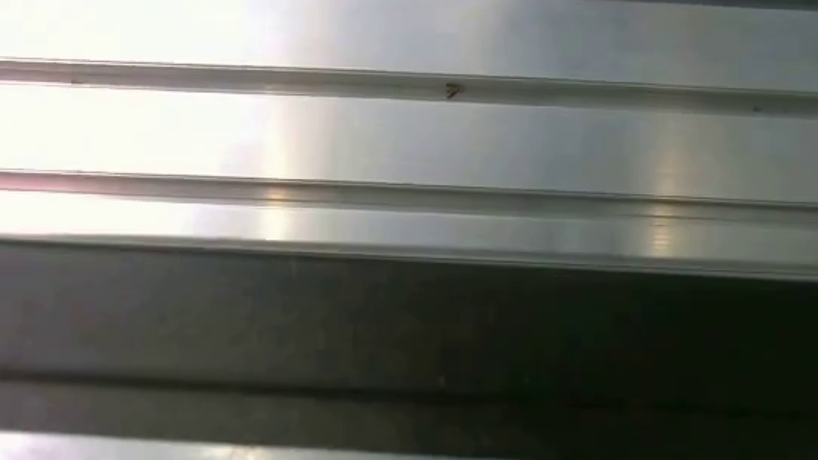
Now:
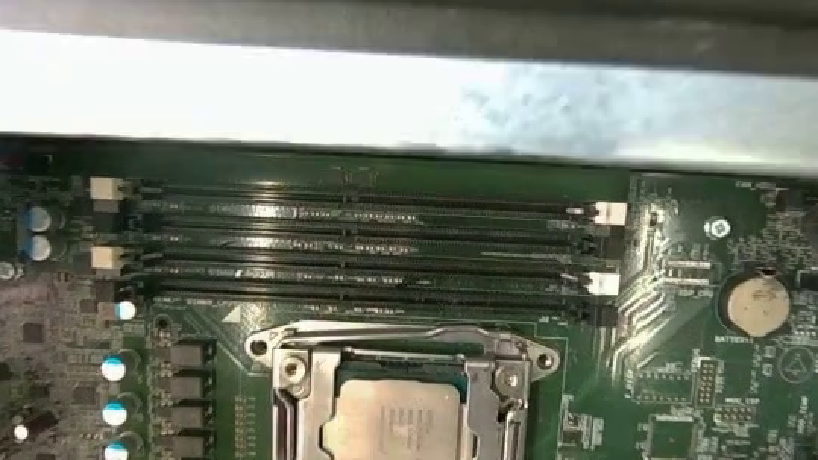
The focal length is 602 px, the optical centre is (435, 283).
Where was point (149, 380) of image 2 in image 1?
out of view
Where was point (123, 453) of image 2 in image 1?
out of view
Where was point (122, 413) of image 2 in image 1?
out of view
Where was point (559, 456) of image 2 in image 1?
out of view
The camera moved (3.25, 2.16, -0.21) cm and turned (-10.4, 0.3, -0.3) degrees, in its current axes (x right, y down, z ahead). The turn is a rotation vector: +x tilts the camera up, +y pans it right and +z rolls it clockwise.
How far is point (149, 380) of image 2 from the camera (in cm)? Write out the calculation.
In image 1: out of view, so can't triangulate
Depth by eye: about 20.2 cm
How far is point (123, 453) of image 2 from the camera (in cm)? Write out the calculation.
In image 1: out of view, so can't triangulate
Depth by eye: about 19.7 cm
